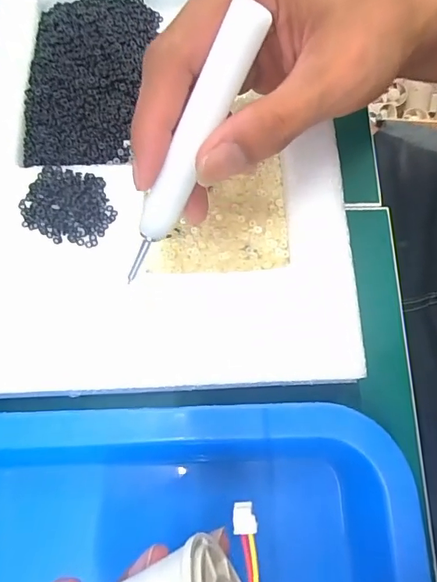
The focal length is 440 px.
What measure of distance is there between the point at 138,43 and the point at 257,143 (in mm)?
135

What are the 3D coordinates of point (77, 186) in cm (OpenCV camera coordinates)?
(-6.8, -5.1, 21.1)

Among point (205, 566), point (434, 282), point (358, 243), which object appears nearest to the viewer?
point (205, 566)

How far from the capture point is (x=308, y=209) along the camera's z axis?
213 millimetres

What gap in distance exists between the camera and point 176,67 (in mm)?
149

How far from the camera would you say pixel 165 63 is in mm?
148

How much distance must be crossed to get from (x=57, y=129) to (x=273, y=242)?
0.129m

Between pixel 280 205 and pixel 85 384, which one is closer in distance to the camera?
pixel 85 384

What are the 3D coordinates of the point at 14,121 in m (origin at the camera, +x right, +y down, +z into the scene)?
(-0.109, -0.091, 0.231)

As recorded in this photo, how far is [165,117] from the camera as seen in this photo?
0.159m

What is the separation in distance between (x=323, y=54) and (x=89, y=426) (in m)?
0.175

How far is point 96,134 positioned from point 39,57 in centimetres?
5.9

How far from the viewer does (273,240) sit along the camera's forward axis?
21.8 cm

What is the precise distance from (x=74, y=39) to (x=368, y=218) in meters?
0.194

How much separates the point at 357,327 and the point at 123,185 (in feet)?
0.426

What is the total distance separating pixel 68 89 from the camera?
0.757 ft

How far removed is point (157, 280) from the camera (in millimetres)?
206

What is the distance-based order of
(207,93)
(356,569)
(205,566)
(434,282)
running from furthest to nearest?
(434,282) → (356,569) → (207,93) → (205,566)

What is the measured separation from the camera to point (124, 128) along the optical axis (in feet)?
0.771

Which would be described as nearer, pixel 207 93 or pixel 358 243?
pixel 207 93

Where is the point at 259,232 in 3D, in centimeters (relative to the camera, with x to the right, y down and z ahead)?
(2.1, -3.0, 21.8)

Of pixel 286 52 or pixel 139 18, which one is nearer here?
pixel 286 52

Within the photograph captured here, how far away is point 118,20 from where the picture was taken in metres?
0.245
